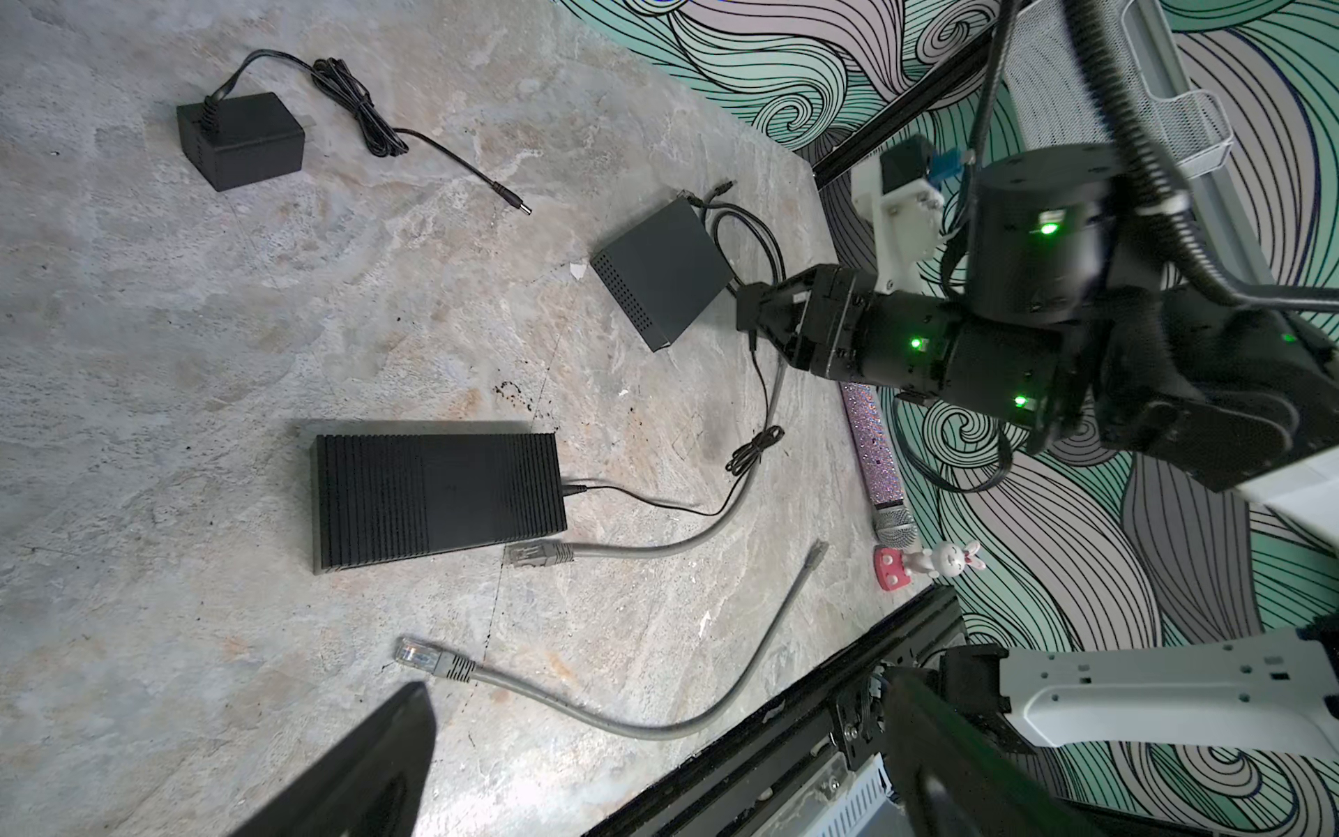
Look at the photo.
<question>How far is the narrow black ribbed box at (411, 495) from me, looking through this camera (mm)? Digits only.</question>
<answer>270</answer>
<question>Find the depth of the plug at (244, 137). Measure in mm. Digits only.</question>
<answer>255</answer>
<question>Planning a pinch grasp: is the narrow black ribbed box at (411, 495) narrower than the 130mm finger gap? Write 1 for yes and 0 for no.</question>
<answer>1</answer>
